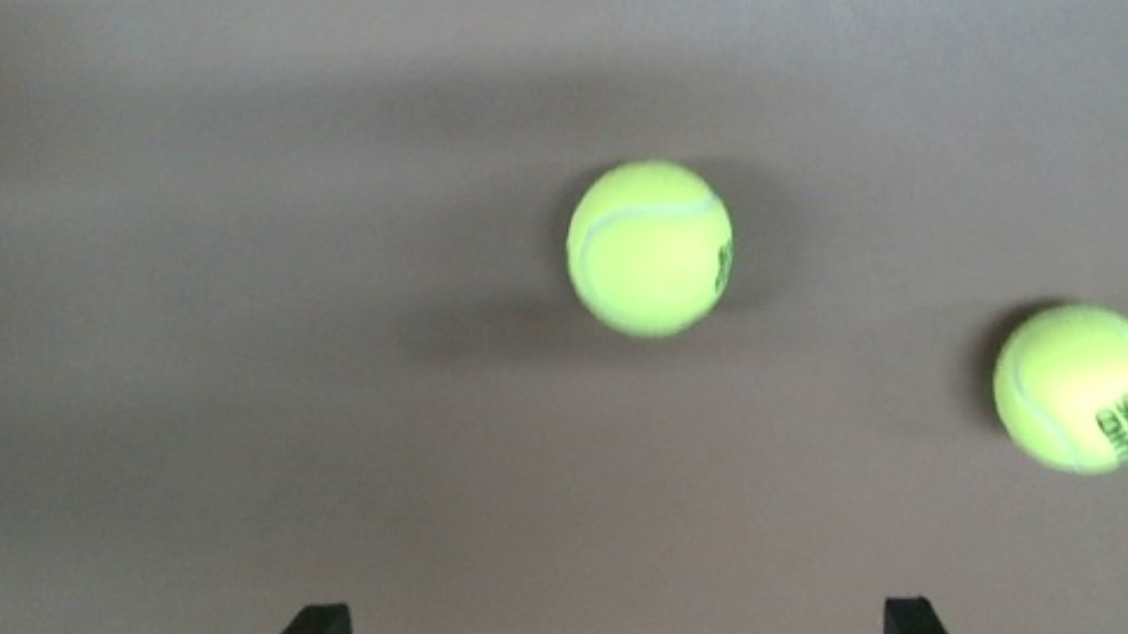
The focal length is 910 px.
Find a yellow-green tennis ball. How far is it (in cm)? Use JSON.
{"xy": [1080, 376], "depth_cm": 35.1}
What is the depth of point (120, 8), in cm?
37.8
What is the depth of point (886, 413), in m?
0.42
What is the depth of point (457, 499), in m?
0.44
